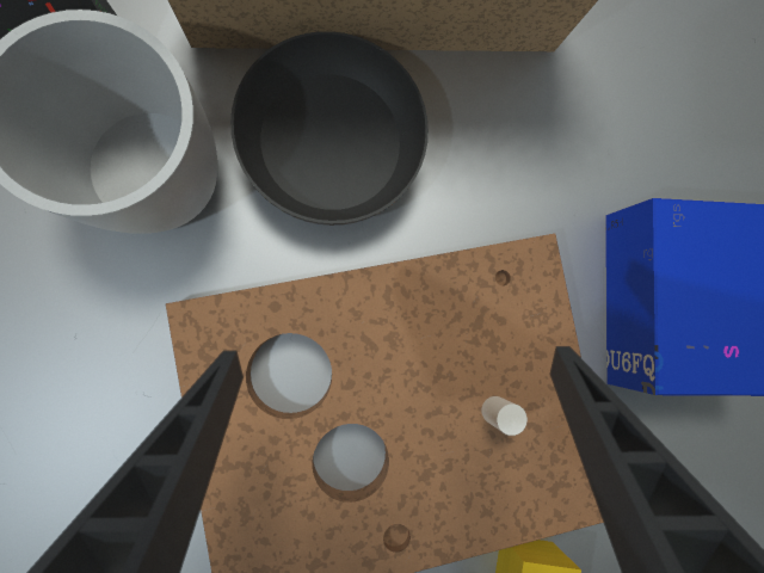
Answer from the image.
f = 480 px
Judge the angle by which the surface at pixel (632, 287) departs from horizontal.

90°

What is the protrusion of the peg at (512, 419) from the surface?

19mm

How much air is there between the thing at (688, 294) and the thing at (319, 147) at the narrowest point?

95mm

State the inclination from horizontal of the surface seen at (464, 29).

90°

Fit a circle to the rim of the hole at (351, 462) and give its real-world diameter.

32mm

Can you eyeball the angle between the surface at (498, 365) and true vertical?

90°

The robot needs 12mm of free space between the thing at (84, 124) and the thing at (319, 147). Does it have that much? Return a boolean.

False

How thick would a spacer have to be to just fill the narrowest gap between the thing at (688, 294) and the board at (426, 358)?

16mm

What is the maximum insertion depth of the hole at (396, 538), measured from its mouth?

5mm

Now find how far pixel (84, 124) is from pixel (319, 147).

96mm

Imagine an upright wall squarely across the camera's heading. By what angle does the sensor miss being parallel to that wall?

82°

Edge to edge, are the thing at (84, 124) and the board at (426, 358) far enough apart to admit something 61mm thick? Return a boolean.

False

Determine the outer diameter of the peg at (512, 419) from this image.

12mm

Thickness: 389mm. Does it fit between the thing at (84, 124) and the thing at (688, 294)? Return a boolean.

False

